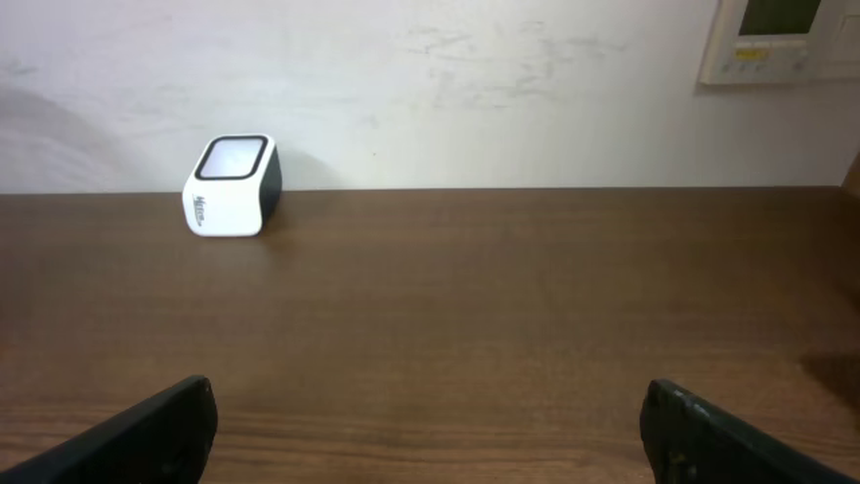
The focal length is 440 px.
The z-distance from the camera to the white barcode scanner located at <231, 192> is 49.0 cm.
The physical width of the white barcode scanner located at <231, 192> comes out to 11.4 cm.
